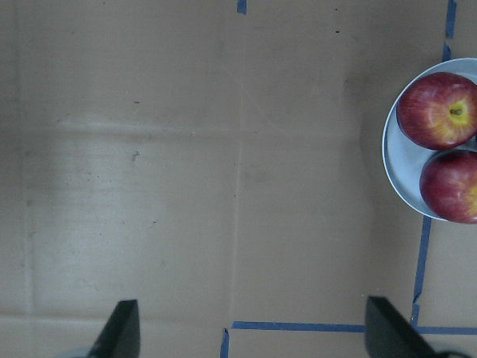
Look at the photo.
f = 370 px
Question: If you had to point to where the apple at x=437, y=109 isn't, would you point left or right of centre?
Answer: left

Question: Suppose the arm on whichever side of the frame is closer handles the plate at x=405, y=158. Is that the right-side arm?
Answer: yes

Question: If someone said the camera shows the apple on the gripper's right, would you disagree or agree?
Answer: agree

